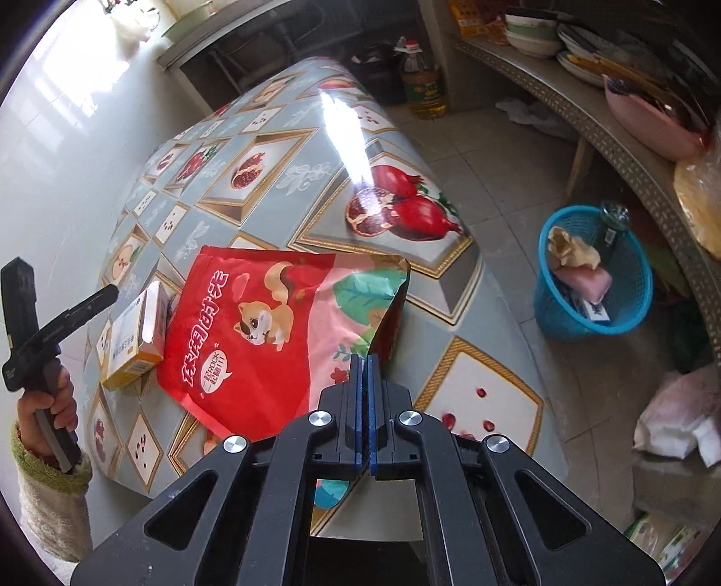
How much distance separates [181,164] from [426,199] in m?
0.49

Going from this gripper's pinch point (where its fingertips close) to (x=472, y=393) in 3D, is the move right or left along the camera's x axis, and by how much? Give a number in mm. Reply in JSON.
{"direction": "right", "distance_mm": 46}

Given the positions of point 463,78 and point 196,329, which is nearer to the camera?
point 196,329

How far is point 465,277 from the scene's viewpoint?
0.491 ft

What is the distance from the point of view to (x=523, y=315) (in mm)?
557

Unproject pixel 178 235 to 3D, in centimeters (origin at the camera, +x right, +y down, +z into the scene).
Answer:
(-23.2, -7.5, 27.6)

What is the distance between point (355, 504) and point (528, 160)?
96.0 centimetres

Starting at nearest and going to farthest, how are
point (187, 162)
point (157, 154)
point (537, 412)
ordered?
point (537, 412) < point (187, 162) < point (157, 154)

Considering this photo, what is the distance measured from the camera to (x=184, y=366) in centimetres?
17.8

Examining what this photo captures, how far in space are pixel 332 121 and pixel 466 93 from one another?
90.6 cm

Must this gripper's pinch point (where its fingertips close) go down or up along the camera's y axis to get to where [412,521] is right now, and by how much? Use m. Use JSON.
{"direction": "down", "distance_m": 0.068}

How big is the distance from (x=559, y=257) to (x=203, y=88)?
4.651 ft

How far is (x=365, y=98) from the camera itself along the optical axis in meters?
0.30

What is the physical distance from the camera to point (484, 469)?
0.06 m

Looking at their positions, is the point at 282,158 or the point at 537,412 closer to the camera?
the point at 537,412

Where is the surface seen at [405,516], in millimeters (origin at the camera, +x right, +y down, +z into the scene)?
(17, 103, 99)

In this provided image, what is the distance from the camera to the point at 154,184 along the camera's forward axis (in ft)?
1.36

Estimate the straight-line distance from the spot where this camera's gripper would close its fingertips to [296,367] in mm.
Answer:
45

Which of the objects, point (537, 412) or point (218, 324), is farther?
point (218, 324)

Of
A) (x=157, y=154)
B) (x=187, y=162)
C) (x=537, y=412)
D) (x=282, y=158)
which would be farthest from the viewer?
(x=157, y=154)

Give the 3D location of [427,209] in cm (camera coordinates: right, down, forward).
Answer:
(3.9, -5.8, 17.6)

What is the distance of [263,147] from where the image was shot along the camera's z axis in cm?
28.6

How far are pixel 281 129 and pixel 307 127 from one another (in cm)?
5.1

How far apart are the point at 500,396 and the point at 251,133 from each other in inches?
16.71

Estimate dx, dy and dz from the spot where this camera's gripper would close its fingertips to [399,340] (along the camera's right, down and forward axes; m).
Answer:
(0.014, -0.015, 0.006)

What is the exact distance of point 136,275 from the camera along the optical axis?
0.29 m

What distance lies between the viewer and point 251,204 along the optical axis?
239 millimetres
